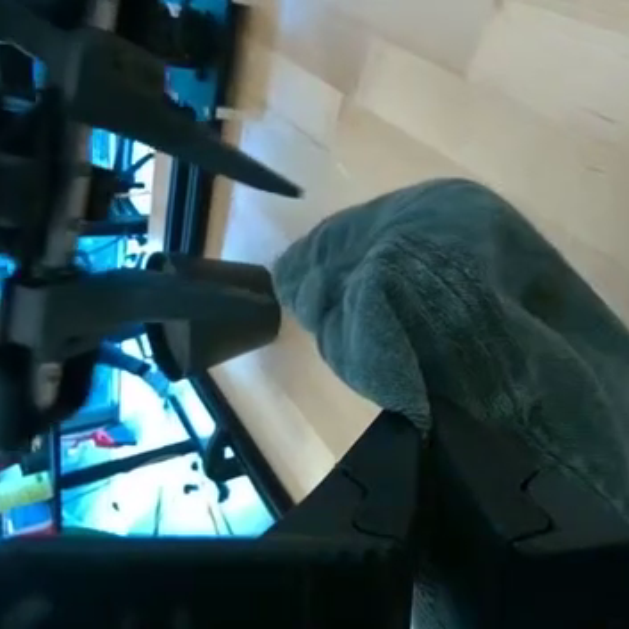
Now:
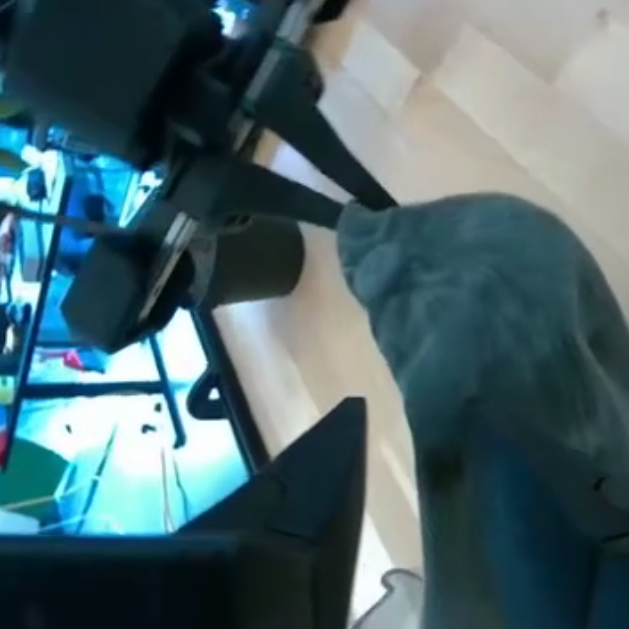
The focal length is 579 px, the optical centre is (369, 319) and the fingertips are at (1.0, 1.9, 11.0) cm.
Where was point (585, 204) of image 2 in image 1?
[528, 191]
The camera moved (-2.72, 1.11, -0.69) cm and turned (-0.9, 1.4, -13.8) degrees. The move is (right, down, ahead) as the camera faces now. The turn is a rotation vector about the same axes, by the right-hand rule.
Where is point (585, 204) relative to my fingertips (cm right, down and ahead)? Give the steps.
Same point in image 1: (528, 191)
Lens distortion: small
With the camera's turn undone = (528, 191) rotated by (0.9, -1.4, 13.8) degrees = (540, 222)
Disparity in x = 540 − 585 = -45 px
Pixels from centre = 540 − 369 = 171 px
Depth = (focal length × move right − pixels from centre × move ahead) ÷ disparity = (579 × (-2.72) − 171 × (-0.69)) ÷ (-45) = (-1574.88 − (-117.99)) ÷ (-45) = -1456.89 ÷ (-45) = 32.4 cm
Right of the camera = (x − centre x) × depth ÷ focal length = (585 − 369) × 32.4 ÷ 579 = 12.1 cm
Down from the camera = (y − centre y) × depth ÷ focal length = (204 − 319) × 32.4 ÷ 579 = -6.4 cm
Offset = (right, down, depth) − fingertips = (12.1, -6.4, 32.4) − (1.0, 1.9, 11.0) = (11.1, -8.3, 21.4) cm
Between the fingers? no
